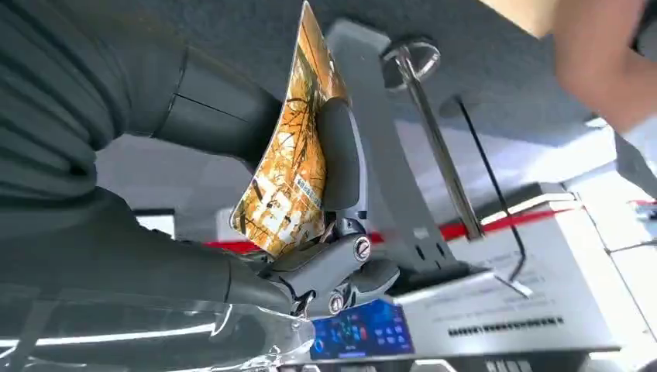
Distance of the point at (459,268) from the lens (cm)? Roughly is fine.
108cm
